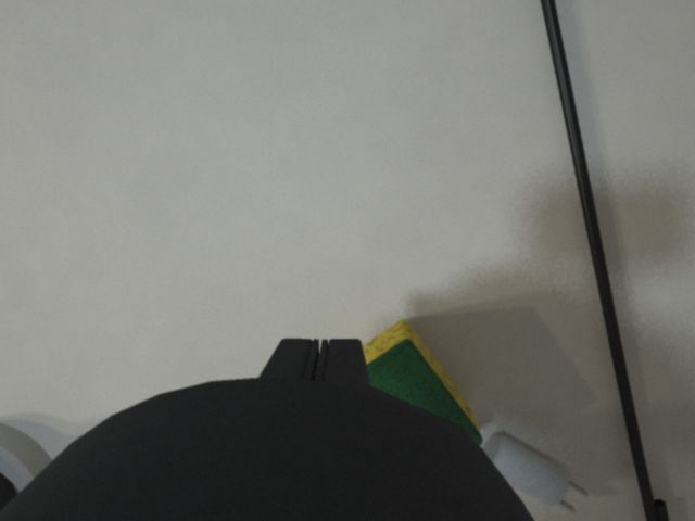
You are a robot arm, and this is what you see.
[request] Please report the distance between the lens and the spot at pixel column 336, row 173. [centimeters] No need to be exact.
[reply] about 26 centimeters
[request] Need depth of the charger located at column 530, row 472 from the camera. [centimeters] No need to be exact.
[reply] about 26 centimeters
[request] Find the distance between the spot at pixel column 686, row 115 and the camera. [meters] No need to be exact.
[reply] about 0.25 meters
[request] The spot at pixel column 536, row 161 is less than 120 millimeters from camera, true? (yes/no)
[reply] no
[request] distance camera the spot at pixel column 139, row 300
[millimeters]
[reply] about 280 millimeters
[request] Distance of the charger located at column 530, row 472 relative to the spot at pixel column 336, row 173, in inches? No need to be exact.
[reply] about 8 inches
